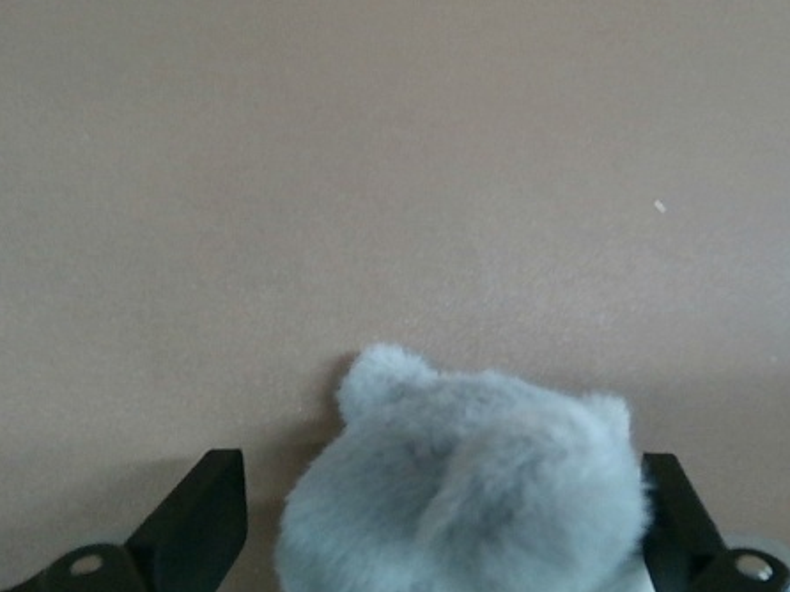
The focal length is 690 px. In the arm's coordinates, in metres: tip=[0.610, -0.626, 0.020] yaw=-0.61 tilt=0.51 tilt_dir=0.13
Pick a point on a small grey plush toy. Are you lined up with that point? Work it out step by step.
Small grey plush toy: at (470, 518)
Going straight down, the gripper lands at: (442, 494)
Error right in the picture ~ -0.012 m (as if seen from straight overhead; perspective puts the point's pixel right of the landing spot)
Error up in the picture ~ 0.001 m
Picture right, in the arm's axes = (cos(yaw), sin(yaw)) = (cos(-0.61), sin(-0.61)) = (0.820, -0.573)
Picture up, in the arm's axes = (-sin(yaw), cos(yaw)) = (0.573, 0.820)
Move = error right * picture right + error up * picture up = -0.012 * (0.820, -0.573) + 0.001 * (0.573, 0.820) = (-0.009, 0.008) m
Goal = tip + move = (0.610, -0.626) + (-0.009, 0.008) = (0.601, -0.618) m
Distance to move = sqrt((-0.009)**2 + 0.008**2) = 0.012 m
Lined up (within 0.02 m)? 0.012 < 0.02, so yes
